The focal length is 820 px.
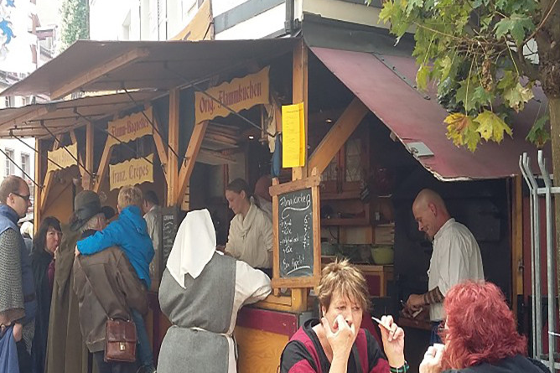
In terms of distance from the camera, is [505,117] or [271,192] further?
[271,192]

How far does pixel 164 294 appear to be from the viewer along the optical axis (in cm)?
548

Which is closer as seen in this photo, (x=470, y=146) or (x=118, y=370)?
(x=470, y=146)

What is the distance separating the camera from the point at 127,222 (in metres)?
6.36

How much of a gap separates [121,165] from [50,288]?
1.33 m

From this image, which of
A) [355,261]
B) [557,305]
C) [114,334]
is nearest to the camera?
[557,305]

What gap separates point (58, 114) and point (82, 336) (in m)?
2.06

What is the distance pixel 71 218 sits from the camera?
7103mm

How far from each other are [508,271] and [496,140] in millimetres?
2146

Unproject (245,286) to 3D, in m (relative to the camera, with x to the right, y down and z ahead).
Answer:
(-0.23, 0.66, 5.40)

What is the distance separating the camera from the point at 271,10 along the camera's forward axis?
5.55m

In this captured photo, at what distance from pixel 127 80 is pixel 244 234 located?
147 centimetres

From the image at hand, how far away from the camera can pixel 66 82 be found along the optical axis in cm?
597

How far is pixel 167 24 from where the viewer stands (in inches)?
470

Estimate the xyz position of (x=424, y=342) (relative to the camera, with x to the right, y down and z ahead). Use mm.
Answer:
(1093, 1179, 6227)

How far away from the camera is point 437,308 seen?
542 centimetres

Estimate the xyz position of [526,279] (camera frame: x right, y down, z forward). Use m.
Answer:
(1.65, 0.63, 5.56)

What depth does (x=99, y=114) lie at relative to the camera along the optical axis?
26.7 feet

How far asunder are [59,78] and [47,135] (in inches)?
153

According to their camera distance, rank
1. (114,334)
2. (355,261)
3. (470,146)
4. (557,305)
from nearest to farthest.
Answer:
1. (470,146)
2. (557,305)
3. (114,334)
4. (355,261)

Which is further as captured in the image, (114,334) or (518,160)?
(114,334)

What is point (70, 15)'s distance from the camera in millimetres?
28920

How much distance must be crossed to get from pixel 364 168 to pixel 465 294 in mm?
4248
